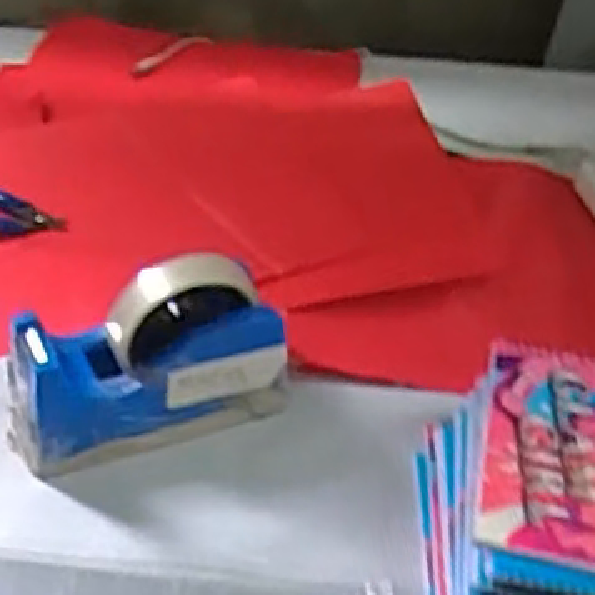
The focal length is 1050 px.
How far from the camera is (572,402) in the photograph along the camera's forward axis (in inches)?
23.76

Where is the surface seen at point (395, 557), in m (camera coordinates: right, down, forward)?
(0.054, 0.145, 0.576)

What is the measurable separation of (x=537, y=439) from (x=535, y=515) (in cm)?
5.2

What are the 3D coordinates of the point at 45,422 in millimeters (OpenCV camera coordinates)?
(-141, 70, 573)

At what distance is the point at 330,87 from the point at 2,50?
275mm

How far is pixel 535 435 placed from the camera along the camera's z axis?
0.582 meters

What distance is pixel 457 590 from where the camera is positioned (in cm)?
54.1

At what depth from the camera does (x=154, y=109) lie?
32.99 inches

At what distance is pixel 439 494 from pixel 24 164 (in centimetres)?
41.9

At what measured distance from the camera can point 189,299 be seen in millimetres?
594

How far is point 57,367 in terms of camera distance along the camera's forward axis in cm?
56.0

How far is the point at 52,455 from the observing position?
0.585 m

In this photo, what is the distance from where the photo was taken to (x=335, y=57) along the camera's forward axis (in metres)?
0.936

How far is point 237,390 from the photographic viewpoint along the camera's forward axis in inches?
24.27

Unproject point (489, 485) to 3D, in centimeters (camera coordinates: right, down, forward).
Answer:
(10.1, 10.0, 55.6)

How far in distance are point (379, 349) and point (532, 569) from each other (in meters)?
0.217
